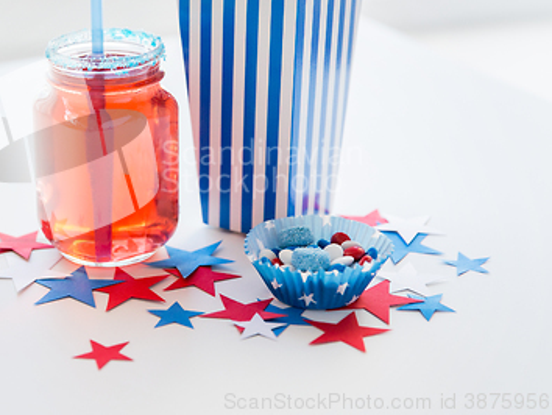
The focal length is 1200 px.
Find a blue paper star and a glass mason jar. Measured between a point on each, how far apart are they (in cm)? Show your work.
Blue paper star: at (74, 287), depth ≈ 73.2 cm
Glass mason jar: at (106, 150), depth ≈ 71.5 cm
Gap across the image ≈ 8.6 cm
Depth gap = 73.2 − 71.5 = 1.7 cm
Straight-line distance = √(gap across the image² + depth gap²) = √(8.6² + 1.7²) = 8.8 cm
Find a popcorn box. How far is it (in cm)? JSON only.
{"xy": [267, 88], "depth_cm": 76.4}
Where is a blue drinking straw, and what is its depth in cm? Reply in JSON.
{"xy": [99, 106], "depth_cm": 71.4}
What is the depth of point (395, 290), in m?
0.724
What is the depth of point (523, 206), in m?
0.817
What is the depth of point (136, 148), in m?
0.724
